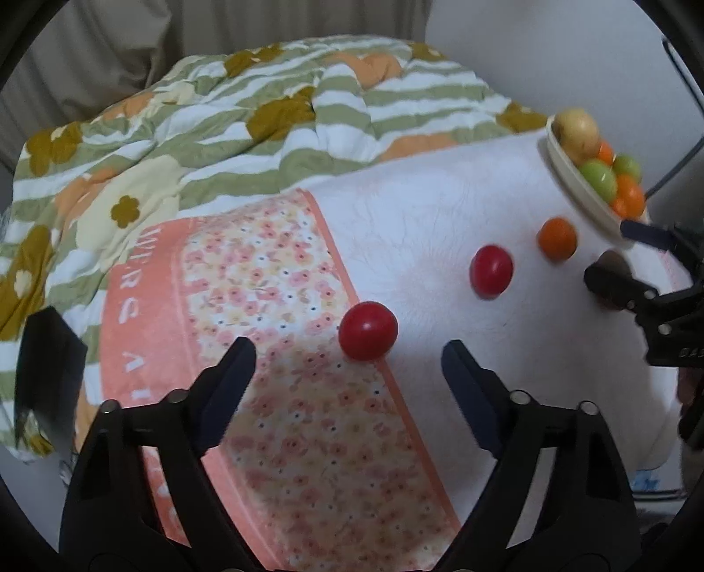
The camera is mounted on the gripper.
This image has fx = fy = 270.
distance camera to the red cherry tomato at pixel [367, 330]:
0.13 meters
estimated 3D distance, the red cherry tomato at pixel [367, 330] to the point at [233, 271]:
0.10 meters
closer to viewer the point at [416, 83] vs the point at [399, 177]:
The point at [399, 177]
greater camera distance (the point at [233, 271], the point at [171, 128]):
The point at [171, 128]
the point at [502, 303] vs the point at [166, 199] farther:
The point at [166, 199]
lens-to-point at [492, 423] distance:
0.06 meters
